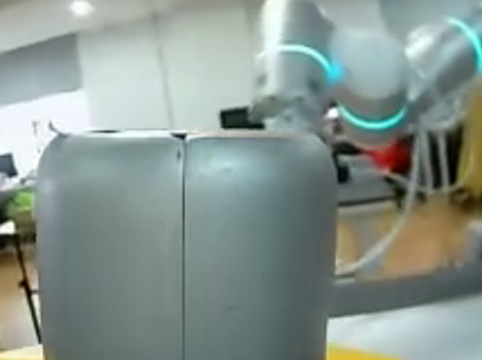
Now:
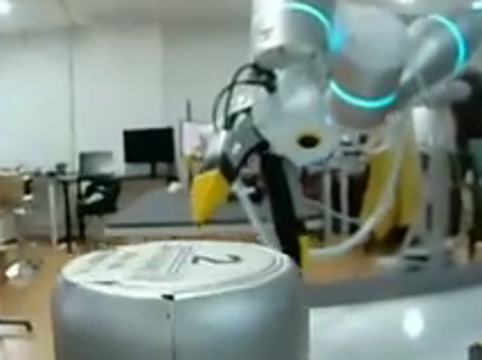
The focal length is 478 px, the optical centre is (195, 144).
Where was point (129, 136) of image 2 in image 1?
[226, 115]
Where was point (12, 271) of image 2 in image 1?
hidden
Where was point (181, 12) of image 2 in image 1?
out of view
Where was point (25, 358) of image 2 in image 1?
hidden
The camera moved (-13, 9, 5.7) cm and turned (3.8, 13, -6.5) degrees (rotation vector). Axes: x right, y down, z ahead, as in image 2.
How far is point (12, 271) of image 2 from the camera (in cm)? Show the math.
Same point in image 1: hidden, so can't triangulate
Depth: about 377.1 cm
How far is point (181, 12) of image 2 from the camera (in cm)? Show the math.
Same point in image 1: out of view, so can't triangulate
Depth: about 508.7 cm
